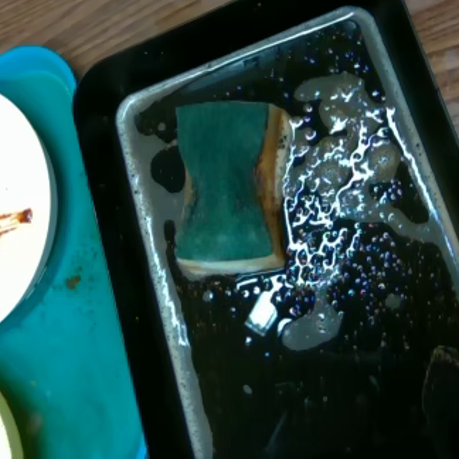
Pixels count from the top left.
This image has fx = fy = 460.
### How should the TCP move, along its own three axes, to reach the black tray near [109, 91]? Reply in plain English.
Go 6.0cm left, 1.5cm up and 21.8cm forward.

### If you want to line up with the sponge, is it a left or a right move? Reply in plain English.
Should be right.

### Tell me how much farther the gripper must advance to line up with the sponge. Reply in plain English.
Close to 15.4cm.

